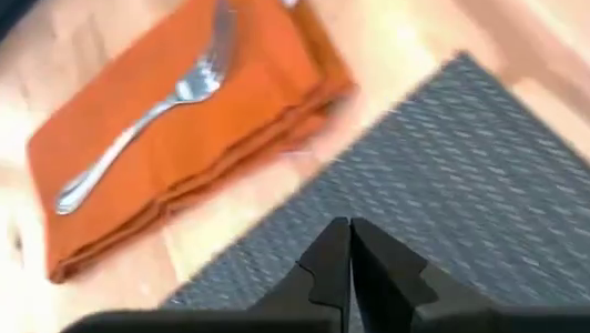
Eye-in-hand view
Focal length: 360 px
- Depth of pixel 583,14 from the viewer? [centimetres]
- That's 14.6 centimetres.
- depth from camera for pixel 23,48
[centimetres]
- Roughly 35.2 centimetres.
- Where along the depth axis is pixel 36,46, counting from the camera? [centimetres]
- About 34.3 centimetres from the camera.
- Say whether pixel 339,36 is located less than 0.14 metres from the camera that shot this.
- No.
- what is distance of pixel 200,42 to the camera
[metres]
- About 0.222 metres from the camera.
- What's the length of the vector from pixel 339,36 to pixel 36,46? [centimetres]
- Estimated: 30.1 centimetres.
